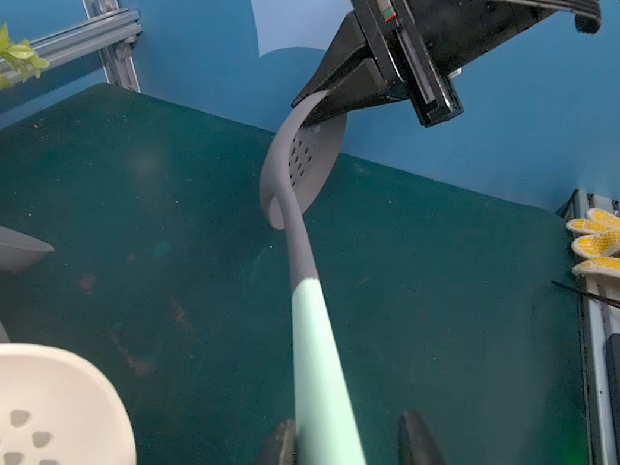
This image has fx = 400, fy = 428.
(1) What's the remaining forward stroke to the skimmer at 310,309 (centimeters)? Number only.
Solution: 2.5
